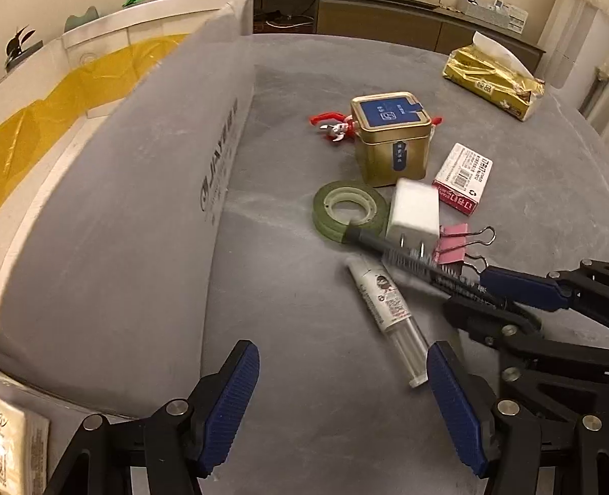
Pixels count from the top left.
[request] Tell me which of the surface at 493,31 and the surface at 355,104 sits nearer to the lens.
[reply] The surface at 355,104.
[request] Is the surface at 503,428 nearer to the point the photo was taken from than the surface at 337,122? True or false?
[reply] True.
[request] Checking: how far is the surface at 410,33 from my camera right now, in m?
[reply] About 1.128 m.
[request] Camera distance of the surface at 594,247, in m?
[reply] About 0.205 m.
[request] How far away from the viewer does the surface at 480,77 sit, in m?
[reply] About 0.333 m.
